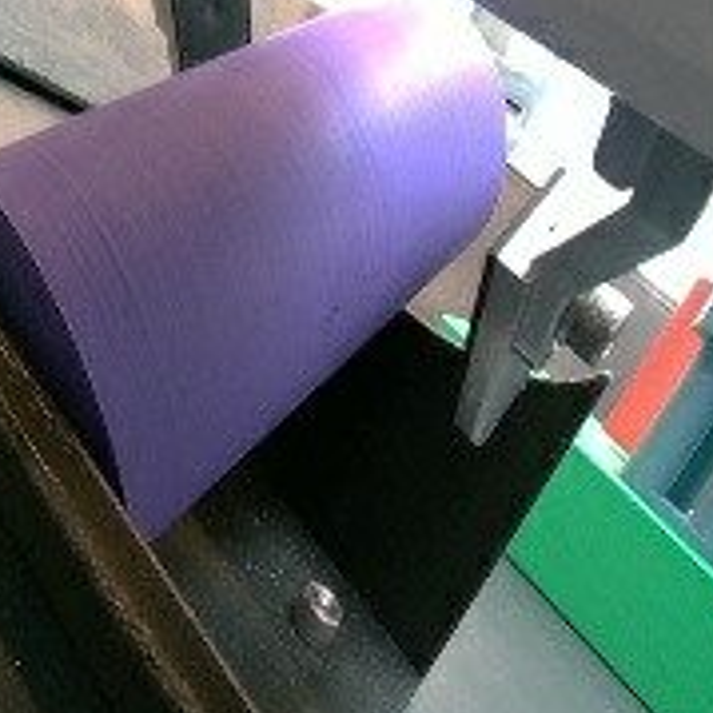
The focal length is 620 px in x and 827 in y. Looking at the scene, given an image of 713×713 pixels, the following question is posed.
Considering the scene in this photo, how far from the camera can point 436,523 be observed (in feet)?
0.49

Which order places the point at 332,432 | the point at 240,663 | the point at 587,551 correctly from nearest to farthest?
1. the point at 240,663
2. the point at 332,432
3. the point at 587,551

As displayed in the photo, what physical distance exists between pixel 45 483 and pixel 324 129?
0.192ft

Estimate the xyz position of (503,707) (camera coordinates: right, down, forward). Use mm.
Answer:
(43, 77, 184)

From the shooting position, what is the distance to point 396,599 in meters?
0.15

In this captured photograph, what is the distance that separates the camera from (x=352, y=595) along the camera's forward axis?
0.509ft

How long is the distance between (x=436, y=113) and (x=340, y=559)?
0.280 ft

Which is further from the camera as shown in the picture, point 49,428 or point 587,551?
point 587,551

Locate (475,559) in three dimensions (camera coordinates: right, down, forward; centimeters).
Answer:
(2.8, 3.5, 14.7)

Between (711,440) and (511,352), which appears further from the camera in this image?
(711,440)

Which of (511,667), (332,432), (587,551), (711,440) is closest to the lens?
(332,432)

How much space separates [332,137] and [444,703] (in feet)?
0.39

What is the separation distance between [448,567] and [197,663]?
98 millimetres

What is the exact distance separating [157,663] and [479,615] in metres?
0.18

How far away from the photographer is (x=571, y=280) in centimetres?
11.3

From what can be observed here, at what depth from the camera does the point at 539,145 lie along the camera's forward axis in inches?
107.45

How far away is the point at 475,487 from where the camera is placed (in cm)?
14.7

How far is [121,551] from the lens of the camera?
63 millimetres

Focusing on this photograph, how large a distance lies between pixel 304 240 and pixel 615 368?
508mm

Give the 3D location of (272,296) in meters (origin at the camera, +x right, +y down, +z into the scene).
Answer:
(-0.012, -0.007, 0.090)

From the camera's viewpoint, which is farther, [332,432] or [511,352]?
[332,432]

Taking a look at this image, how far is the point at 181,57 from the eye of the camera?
15.2 centimetres

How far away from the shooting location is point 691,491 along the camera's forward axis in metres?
0.31
